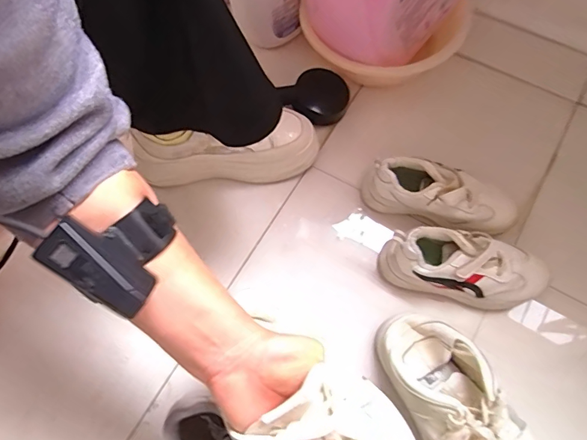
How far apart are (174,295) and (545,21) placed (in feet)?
2.190

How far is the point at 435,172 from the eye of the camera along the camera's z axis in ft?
1.755

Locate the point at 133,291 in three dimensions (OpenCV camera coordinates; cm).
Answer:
(-9.4, 4.2, 25.5)

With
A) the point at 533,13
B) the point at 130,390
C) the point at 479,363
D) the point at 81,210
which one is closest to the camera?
the point at 81,210

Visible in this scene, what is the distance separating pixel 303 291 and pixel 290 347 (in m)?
0.243

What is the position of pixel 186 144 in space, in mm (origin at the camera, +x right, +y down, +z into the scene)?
(-130, -92, 529)

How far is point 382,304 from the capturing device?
21.15 inches

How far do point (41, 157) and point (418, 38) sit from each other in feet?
1.738

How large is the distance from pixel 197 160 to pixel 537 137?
1.555 ft

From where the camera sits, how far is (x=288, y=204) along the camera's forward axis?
1.962 feet

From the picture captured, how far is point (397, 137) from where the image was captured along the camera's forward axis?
0.646 m

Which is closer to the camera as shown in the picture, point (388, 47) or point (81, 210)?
point (81, 210)

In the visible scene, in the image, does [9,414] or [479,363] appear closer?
[479,363]

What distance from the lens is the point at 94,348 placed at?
20.78 inches

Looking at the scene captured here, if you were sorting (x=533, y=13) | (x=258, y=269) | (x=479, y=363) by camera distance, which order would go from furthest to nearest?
(x=533, y=13), (x=258, y=269), (x=479, y=363)

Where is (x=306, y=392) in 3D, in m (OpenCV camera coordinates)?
(0.009, 0.126, 0.317)

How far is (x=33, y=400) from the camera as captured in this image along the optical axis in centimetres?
51.8

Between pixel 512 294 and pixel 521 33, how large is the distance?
16.96 inches

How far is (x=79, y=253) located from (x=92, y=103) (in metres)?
0.088

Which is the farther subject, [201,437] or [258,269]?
[258,269]

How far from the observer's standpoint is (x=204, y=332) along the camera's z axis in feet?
1.011

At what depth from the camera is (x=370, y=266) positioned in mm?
557

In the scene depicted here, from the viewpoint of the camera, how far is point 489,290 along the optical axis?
0.506 meters
